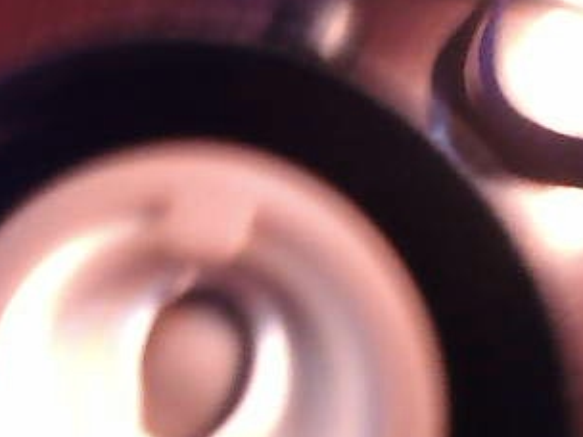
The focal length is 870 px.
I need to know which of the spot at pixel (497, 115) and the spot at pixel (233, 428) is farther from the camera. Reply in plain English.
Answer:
Comparing the spot at pixel (233, 428) and the spot at pixel (497, 115), the more distant object is the spot at pixel (497, 115).
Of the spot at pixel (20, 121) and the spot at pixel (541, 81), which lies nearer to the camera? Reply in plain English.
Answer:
Depth-wise, of the spot at pixel (20, 121) and the spot at pixel (541, 81), the nearer is the spot at pixel (20, 121).
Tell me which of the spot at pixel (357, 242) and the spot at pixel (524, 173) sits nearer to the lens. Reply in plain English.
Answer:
In the comparison between the spot at pixel (357, 242) and the spot at pixel (524, 173), the closer to the camera is the spot at pixel (357, 242).
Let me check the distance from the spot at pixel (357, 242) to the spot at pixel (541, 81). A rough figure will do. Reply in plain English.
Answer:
As the crow flies, the spot at pixel (357, 242) to the spot at pixel (541, 81) is 0.16 m.
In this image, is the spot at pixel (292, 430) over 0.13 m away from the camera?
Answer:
no
